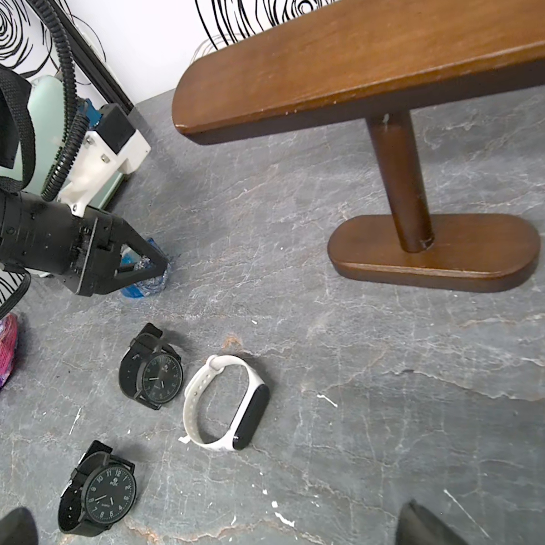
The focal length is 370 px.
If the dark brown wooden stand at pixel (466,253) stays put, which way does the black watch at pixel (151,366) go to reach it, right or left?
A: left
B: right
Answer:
B
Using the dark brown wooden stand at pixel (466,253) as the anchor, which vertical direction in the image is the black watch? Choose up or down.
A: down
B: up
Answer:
A
